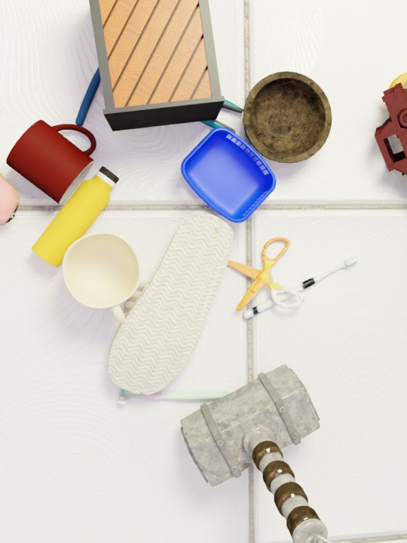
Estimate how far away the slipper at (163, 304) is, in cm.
94.1
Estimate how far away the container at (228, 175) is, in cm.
93.9
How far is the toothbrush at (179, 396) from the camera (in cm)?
96.8
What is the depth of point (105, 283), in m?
0.85
